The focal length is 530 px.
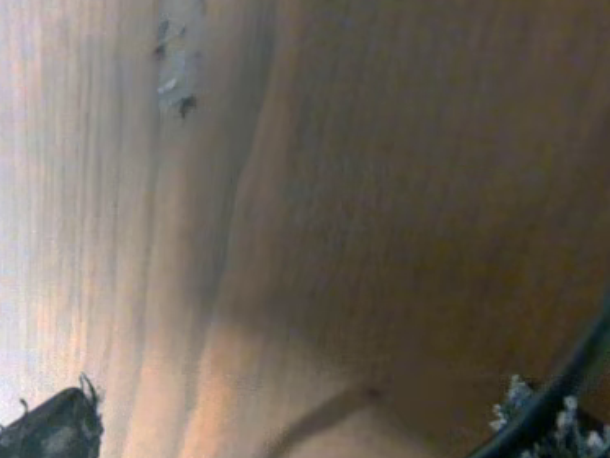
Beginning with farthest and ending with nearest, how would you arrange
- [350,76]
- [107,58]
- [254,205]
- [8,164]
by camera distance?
1. [8,164]
2. [107,58]
3. [254,205]
4. [350,76]

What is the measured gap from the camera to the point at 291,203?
0.399 feet

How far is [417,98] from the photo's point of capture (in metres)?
0.100

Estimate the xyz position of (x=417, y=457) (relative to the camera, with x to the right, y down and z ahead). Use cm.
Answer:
(2.4, 4.8, 11.1)

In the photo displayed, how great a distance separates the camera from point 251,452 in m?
0.142

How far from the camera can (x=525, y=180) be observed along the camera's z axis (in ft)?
0.298

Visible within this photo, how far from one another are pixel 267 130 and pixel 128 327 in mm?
87

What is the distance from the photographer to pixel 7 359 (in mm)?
232

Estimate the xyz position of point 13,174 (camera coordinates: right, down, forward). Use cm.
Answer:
(-11.3, -2.1, 20.2)

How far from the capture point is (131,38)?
14.7cm

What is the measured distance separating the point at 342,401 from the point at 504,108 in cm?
7.1

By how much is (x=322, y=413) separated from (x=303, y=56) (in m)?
0.081

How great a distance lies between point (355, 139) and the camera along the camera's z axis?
0.359 ft

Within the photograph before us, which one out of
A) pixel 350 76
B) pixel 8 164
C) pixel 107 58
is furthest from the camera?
pixel 8 164

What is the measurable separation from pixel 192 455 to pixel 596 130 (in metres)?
0.138

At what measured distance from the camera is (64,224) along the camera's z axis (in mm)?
184

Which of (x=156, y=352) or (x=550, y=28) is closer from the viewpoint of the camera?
(x=550, y=28)

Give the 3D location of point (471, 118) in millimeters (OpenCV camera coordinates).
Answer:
(29, -19, 95)

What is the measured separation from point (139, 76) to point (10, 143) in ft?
0.280

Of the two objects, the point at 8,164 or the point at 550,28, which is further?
the point at 8,164

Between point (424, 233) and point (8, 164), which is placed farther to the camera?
point (8, 164)

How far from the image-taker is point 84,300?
18.3 cm

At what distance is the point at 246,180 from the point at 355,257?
3.5 centimetres
